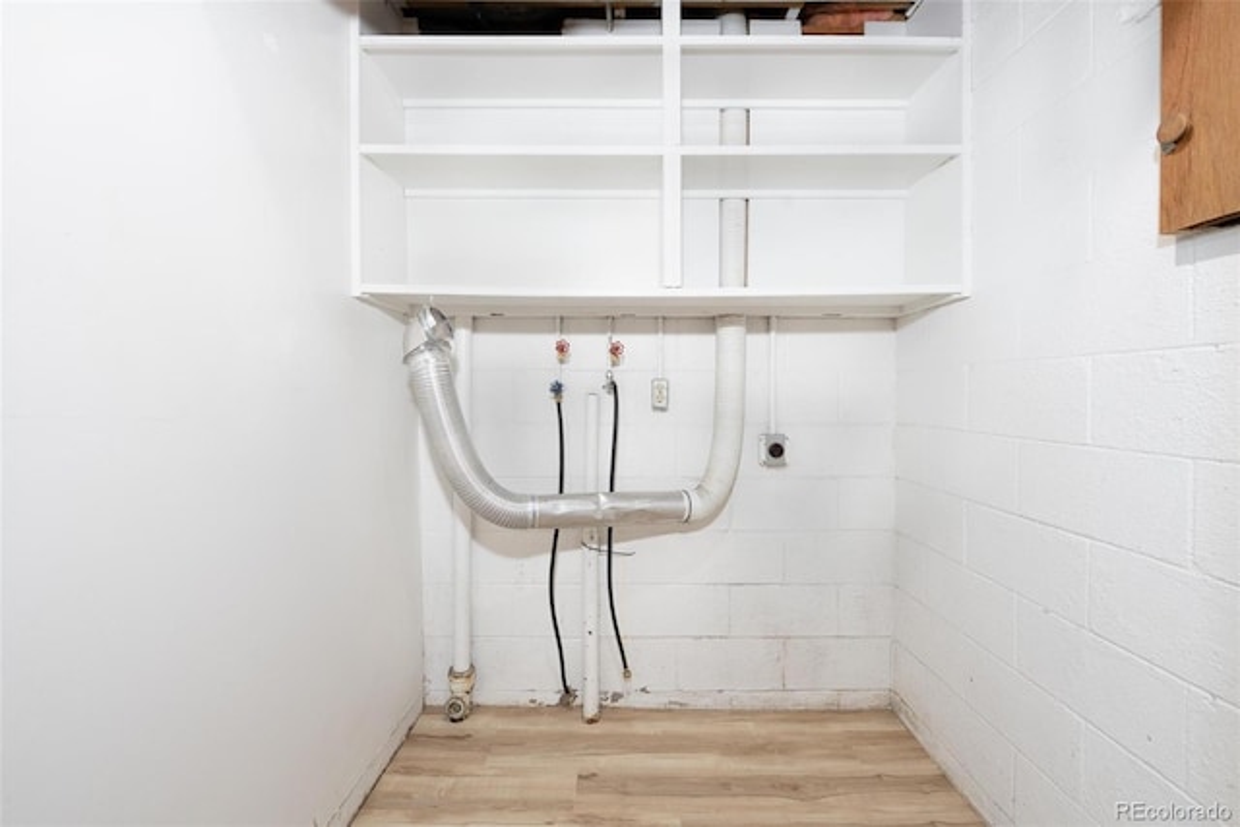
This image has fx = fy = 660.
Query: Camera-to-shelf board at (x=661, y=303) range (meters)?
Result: approx. 2.16 meters
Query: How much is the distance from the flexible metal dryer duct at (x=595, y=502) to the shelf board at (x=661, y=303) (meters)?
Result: approx. 0.70 meters
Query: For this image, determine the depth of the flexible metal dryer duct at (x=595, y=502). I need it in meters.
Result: approx. 2.22 meters
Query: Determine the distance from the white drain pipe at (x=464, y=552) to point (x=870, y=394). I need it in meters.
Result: approx. 1.58 meters
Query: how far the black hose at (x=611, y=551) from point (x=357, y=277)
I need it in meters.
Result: approx. 1.26 meters
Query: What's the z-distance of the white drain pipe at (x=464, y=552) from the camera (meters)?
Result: approx. 2.35 meters
